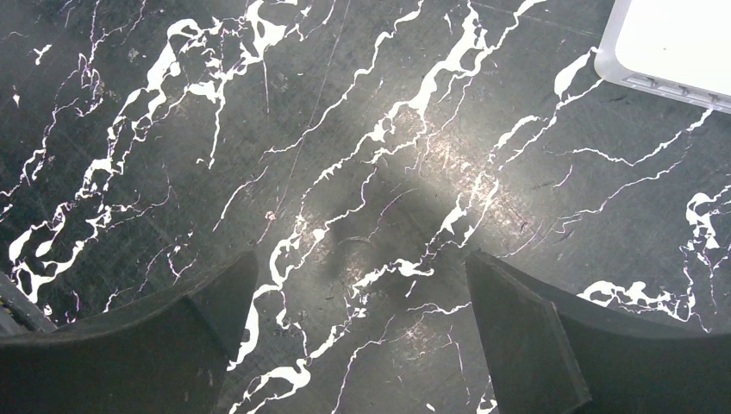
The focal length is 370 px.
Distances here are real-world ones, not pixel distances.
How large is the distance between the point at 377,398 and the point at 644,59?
232mm

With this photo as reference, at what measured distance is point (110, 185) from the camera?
23.9cm

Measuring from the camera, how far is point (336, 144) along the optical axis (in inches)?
8.67

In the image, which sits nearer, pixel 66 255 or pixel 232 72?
pixel 232 72

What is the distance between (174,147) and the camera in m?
0.232

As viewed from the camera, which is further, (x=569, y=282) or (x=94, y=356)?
(x=569, y=282)

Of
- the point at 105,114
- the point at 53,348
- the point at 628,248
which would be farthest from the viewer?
the point at 105,114

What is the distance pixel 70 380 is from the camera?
0.058 metres

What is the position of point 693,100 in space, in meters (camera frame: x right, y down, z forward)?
(0.170, -0.057, 0.192)

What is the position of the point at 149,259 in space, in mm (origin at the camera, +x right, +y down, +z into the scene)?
(-140, 31, 240)

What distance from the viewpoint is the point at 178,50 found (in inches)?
8.94

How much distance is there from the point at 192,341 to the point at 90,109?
21.6 cm

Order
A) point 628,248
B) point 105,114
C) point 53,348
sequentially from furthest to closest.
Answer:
1. point 105,114
2. point 628,248
3. point 53,348

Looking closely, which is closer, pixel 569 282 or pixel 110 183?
pixel 569 282

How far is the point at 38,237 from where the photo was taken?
0.248 metres

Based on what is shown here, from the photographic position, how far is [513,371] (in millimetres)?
101

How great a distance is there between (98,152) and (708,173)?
359 millimetres

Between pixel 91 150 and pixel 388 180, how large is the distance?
0.192 metres

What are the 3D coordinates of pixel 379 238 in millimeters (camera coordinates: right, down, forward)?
(8, 16, 221)

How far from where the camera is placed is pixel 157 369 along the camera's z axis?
0.081 meters

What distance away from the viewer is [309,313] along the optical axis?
23.0 centimetres

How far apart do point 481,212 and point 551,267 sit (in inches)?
1.98

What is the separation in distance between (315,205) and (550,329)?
16.2 centimetres
